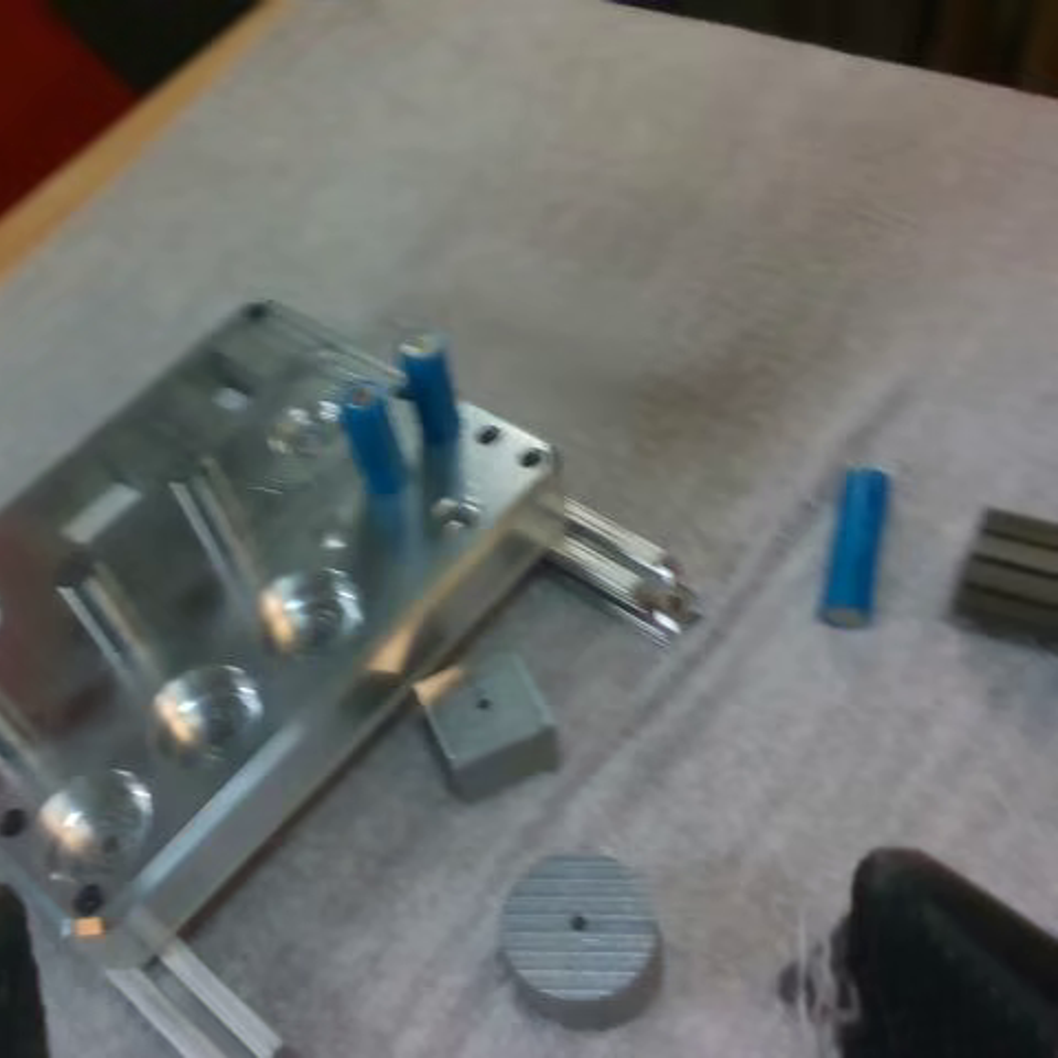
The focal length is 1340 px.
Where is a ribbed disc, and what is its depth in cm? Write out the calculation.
Position in the image: (580, 937)
Endpoints: (501, 942), (660, 942)
Size in pixels = 660 - 501 = 159 px
Actual size: about 4.9 cm
Distance from the camera = focal length * actual size / size in pixels = 1340 * 4.9 / 159 = 41.3 cm
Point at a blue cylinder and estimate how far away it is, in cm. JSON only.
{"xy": [849, 594], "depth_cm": 48.9}
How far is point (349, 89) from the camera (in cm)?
79.0
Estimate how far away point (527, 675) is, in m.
0.482
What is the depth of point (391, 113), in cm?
76.4
